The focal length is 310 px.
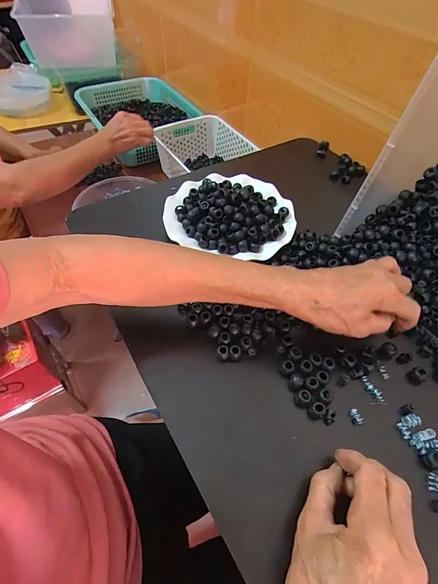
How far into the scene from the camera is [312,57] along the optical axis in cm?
61.4

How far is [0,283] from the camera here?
8.49 inches

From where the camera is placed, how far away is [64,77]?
1.293 metres

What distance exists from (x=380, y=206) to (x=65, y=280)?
373 millimetres

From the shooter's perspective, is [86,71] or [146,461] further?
[86,71]

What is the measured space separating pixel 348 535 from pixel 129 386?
1.050 meters

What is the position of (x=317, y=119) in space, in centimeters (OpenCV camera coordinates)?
(23.4, -41.0, 73.3)

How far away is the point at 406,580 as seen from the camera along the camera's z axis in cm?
18.0

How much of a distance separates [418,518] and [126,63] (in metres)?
1.951

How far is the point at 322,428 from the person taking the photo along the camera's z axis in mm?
298

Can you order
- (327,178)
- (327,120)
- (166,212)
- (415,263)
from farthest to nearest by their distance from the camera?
(327,120)
(327,178)
(166,212)
(415,263)

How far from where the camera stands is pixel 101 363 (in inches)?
46.15

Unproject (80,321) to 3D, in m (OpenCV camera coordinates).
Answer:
(-0.577, 0.123, 1.287)

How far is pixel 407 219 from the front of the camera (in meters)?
0.375

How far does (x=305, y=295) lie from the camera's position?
27.7 centimetres

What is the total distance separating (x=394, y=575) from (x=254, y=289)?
0.680 ft

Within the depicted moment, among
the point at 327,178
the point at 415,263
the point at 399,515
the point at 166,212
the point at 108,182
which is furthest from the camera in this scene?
the point at 108,182

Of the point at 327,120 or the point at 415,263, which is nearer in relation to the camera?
the point at 415,263

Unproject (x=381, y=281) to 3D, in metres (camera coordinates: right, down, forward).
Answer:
(0.147, -0.009, 0.280)

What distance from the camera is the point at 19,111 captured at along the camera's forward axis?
1210mm

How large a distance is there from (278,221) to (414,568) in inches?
14.19

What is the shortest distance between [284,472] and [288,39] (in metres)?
0.730
